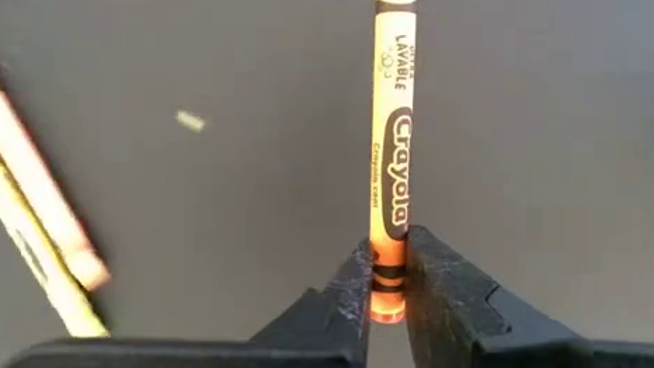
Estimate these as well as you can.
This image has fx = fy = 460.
- Tell me which of the orange paper-wrapped wax crayon at pixel x=393, y=125 and the spot at pixel x=32, y=90 sits nearer to the lens.
- the orange paper-wrapped wax crayon at pixel x=393, y=125
- What's the length of the vector from the spot at pixel x=32, y=90 to the spot at pixel x=536, y=290? (in centimeters)
- 18.2cm
- How far back from the lens is the spot at pixel x=636, y=322? (in centimeters)
- 16.2cm
- How far away from the viewer does the spot at pixel x=536, y=290 sit? (in centimeters)
- 15.9cm
- Where along the depth axis is the spot at pixel x=244, y=173, counting from the camera? (in centimeters)
- 15.1cm
- How far away does the spot at pixel x=86, y=160 sit from the point where this was shot? (in centimeters)
- 14.8cm
